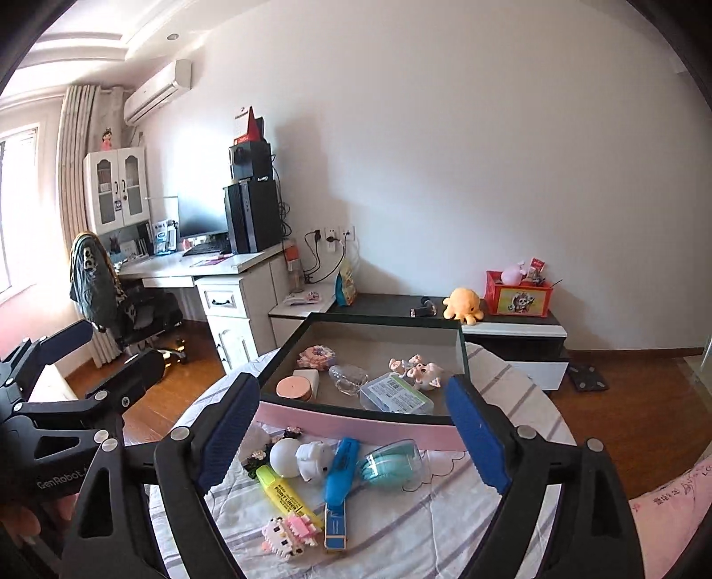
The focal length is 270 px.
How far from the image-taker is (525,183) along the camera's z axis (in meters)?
1.103

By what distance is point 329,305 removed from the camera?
1388 millimetres

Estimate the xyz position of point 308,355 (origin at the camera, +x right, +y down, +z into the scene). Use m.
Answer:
(-0.069, 0.082, 0.439)

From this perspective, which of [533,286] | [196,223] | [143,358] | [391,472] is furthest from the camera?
[196,223]

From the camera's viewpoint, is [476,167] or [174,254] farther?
[174,254]

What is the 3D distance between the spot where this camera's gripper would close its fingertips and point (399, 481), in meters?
0.175

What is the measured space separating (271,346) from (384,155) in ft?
3.833

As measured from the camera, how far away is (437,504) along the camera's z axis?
0.215 metres

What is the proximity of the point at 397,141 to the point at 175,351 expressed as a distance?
1982mm

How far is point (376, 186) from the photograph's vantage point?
52.67 inches

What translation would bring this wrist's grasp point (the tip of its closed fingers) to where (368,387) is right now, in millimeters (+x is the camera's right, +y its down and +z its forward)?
(22, 73, 224)

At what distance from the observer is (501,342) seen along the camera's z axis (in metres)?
1.101

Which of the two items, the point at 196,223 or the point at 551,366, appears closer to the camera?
the point at 551,366

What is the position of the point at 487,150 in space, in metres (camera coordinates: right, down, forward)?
(0.688, -0.780, 1.104)

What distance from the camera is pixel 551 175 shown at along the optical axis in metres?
1.034

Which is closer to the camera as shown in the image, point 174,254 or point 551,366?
point 551,366

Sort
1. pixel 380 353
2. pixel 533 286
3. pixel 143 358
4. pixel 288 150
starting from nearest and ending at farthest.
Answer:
1. pixel 143 358
2. pixel 380 353
3. pixel 533 286
4. pixel 288 150

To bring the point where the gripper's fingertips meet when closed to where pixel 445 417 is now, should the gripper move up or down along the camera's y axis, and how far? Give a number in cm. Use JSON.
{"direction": "down", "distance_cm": 8.3}

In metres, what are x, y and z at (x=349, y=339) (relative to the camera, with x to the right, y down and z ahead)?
(-0.002, 0.065, 0.523)

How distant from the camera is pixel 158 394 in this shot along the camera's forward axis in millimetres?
1384

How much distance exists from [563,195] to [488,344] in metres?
0.919

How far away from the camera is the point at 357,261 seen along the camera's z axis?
1527 millimetres

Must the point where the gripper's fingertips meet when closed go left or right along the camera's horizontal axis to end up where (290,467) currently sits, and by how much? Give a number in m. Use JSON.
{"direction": "left", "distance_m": 0.065}

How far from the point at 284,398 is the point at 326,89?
5.158ft

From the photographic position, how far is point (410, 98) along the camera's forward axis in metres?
1.099

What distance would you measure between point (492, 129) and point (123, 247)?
9.182 ft

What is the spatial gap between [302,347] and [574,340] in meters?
1.737
